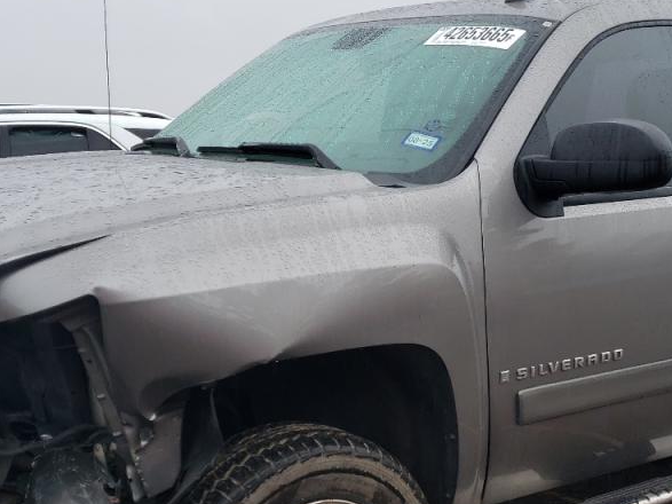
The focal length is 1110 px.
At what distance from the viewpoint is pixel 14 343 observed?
259cm

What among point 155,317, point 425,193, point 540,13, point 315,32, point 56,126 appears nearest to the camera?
point 155,317

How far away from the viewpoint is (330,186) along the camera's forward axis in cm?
284

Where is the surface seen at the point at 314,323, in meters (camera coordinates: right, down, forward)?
(-0.05, 0.17, 2.55)

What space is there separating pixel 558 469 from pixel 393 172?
100cm

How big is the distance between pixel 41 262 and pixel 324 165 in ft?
3.43

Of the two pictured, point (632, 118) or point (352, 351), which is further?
point (632, 118)

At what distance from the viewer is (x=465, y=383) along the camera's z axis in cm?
288

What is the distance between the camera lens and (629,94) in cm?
345

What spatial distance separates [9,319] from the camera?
2.23m

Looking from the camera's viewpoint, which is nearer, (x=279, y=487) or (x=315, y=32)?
(x=279, y=487)

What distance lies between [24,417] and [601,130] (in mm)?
1604

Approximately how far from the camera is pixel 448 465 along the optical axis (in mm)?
2949

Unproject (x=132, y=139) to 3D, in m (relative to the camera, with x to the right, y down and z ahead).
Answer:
(-1.52, -0.83, 8.57)

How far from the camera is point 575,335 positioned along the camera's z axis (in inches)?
122

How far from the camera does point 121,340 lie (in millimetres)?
2308

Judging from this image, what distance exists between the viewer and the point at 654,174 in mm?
2877

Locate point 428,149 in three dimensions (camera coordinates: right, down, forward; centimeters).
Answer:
(25, -28, 306)

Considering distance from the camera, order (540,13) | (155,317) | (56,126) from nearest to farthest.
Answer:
(155,317), (540,13), (56,126)

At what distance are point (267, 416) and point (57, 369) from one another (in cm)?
67

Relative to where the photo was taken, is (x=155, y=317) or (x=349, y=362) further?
(x=349, y=362)

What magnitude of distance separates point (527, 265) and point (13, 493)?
4.69 ft

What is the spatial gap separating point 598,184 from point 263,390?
1.03 m
